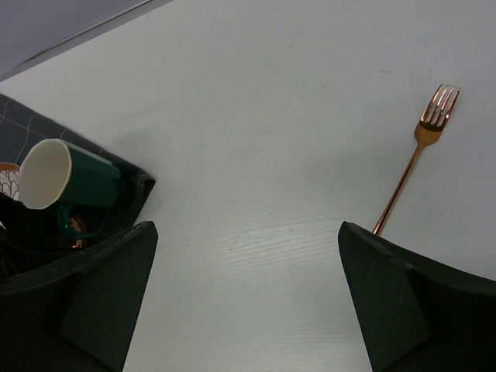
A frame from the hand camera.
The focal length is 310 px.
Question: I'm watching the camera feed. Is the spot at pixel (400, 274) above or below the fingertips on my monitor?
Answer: below

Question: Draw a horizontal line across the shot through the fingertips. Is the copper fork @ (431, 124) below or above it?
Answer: above

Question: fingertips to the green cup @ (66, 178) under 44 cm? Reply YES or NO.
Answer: YES

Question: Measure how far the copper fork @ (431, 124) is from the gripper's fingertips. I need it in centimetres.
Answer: 25.3

